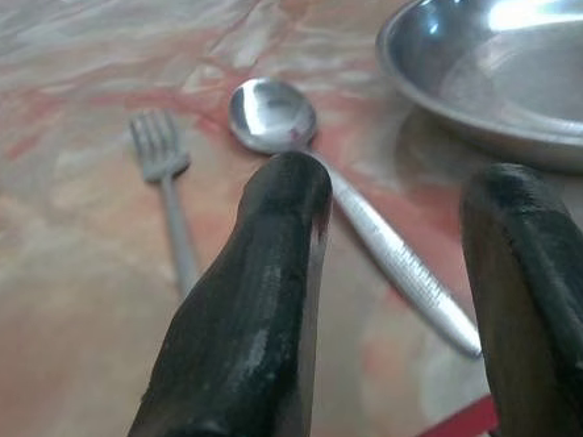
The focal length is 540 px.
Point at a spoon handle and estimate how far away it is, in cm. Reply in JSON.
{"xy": [402, 266], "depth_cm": 18.0}
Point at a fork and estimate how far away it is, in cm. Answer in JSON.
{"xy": [162, 154], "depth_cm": 26.7}
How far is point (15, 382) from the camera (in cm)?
17.2
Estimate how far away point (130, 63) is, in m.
0.39
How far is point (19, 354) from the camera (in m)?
0.18
